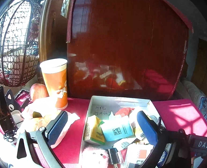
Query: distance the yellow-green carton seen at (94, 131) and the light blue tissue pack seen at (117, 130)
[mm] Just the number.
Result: 55
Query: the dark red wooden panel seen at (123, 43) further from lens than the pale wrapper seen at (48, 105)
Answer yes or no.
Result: Yes.
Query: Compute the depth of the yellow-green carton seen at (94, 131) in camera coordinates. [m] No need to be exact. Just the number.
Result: 0.17
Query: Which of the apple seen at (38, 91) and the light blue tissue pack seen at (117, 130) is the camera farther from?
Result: apple
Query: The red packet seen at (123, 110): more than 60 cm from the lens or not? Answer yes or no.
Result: No.
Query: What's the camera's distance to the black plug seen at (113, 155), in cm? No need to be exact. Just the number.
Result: 13
